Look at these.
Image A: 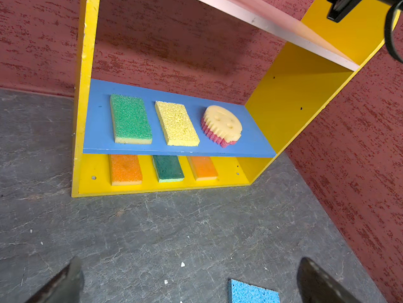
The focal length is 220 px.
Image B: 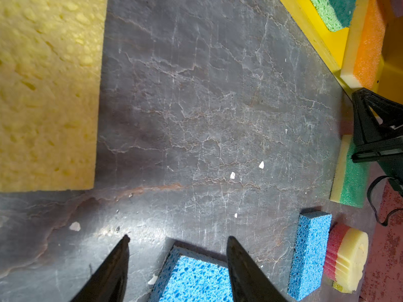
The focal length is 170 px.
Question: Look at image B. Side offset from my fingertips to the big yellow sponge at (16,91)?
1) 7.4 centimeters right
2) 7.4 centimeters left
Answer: 2)

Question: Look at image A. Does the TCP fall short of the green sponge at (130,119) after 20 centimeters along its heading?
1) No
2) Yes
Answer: 2)

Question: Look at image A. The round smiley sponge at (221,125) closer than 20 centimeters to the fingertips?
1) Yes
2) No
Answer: 2)

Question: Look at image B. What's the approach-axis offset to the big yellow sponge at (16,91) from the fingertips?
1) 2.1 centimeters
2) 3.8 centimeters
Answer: 1)

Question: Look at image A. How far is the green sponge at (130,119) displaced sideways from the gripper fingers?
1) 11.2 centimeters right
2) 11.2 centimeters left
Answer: 2)

